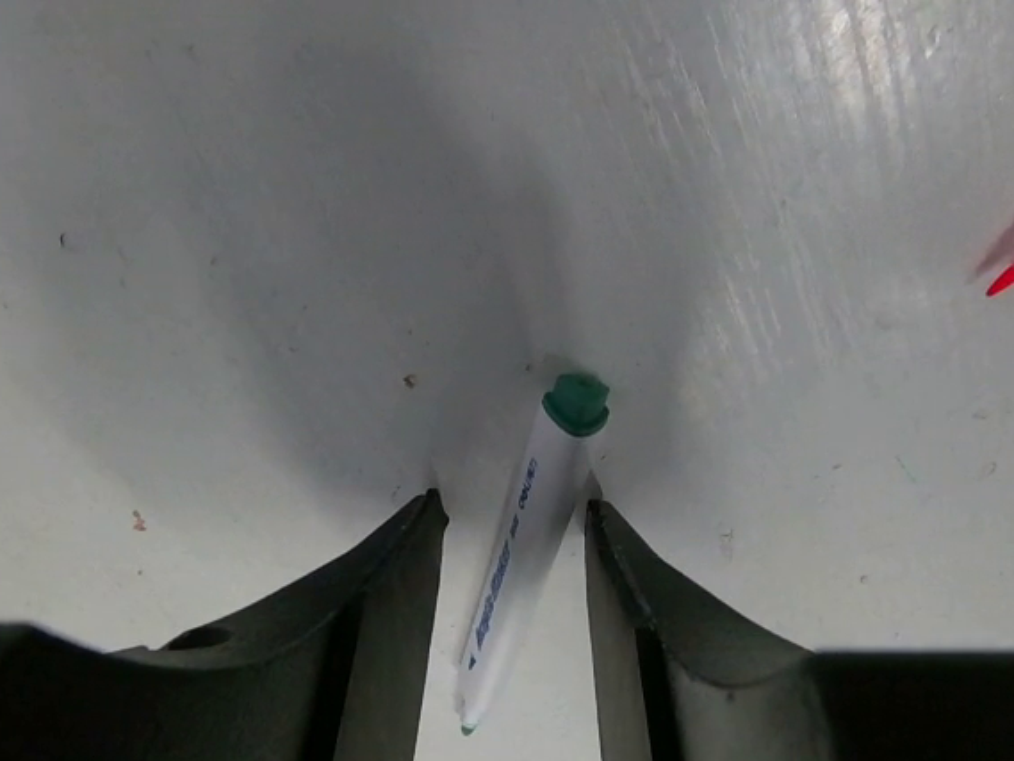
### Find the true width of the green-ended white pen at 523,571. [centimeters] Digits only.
1.3

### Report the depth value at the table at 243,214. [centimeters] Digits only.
11.6

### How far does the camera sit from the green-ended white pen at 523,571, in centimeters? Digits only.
15.3

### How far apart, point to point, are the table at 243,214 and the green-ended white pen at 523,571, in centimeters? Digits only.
8.9

